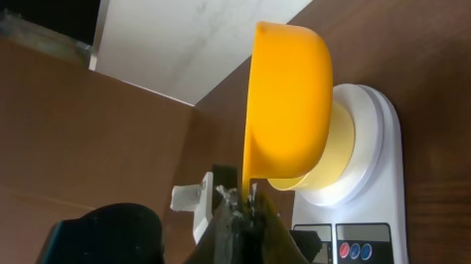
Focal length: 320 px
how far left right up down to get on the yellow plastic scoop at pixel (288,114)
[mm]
12 millimetres to the right, then 21 millimetres up
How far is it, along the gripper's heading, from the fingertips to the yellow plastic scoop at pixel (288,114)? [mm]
18 millimetres
